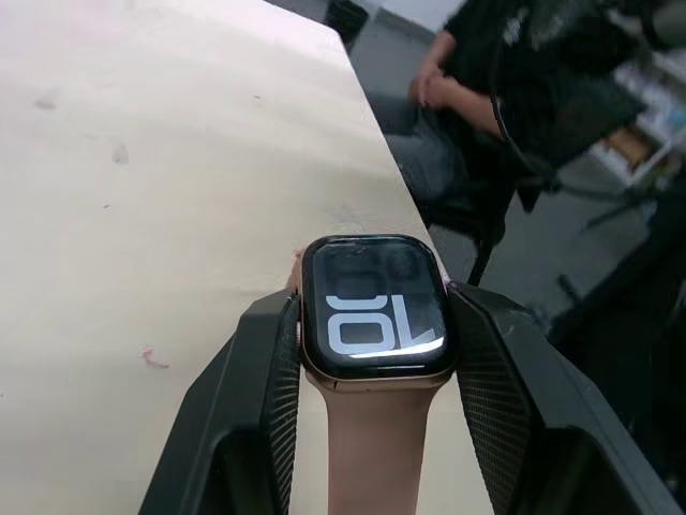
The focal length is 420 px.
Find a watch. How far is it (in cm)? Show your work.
Location: (377, 335)
Opposite edges: (308, 376), (450, 374)
Apparent span = sqrt((450 - 308)^2 + (376 - 374)^2) = 142 px
True span: about 2.9 cm
Depth = focal length * true span / apparent span = 420 * 2.9 / 142 = 8.6 cm
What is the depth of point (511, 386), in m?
0.063
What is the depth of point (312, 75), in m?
0.428
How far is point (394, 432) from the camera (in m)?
0.091
